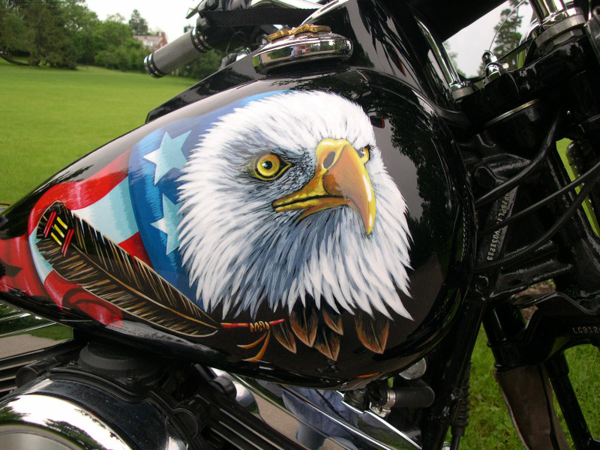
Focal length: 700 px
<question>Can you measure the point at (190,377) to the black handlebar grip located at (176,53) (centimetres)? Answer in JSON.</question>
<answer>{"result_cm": 52.1}</answer>
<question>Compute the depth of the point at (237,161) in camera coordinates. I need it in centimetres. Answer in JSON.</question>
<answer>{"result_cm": 60.9}</answer>
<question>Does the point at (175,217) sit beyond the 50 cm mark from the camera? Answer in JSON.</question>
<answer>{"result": true}</answer>
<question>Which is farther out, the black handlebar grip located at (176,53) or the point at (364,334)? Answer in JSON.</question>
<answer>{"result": "black handlebar grip located at (176,53)"}</answer>
